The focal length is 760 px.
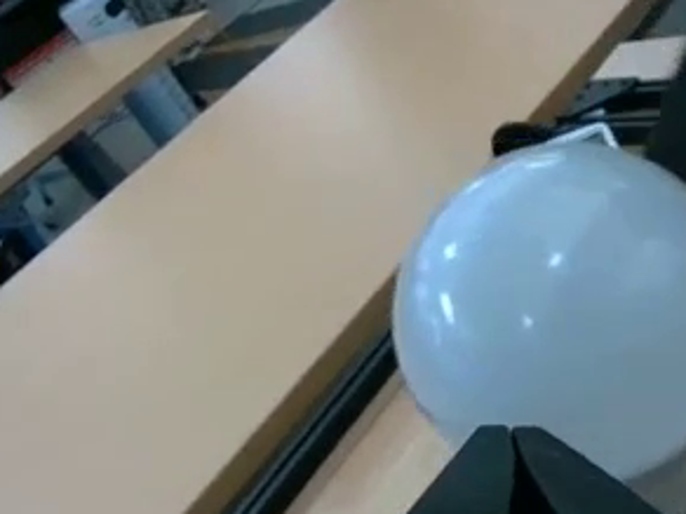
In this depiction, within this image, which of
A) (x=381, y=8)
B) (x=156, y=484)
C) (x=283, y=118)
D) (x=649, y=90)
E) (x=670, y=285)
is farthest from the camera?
(x=381, y=8)

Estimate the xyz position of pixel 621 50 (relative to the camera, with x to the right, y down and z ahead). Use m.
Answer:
(0.306, -0.227, 0.824)

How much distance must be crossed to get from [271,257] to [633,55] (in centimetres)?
44.5

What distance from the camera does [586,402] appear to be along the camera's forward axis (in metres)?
0.108

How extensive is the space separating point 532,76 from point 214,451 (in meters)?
0.540

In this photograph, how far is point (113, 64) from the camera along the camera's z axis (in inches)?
76.80

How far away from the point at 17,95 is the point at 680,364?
244.7 cm

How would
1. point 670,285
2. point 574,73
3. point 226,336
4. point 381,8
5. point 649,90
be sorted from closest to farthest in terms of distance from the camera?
point 670,285
point 649,90
point 226,336
point 574,73
point 381,8

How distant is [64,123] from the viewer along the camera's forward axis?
5.558 feet

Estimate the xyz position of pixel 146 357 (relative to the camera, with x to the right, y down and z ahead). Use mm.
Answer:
(-200, 106, 813)

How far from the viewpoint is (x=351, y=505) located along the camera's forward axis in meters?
0.506

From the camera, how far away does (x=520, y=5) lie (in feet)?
3.469

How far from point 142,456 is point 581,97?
20.89 inches

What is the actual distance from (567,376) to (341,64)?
3.874 ft

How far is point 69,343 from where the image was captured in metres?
0.937

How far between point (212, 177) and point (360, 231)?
0.413 meters

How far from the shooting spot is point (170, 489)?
61.4 centimetres

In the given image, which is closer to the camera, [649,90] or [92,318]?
[649,90]

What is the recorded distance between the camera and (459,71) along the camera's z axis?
986 millimetres

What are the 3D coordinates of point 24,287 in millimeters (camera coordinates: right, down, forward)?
(-459, 48, 1176)

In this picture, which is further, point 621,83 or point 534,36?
point 534,36

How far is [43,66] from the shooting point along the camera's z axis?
2.481 meters

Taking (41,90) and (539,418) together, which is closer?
(539,418)
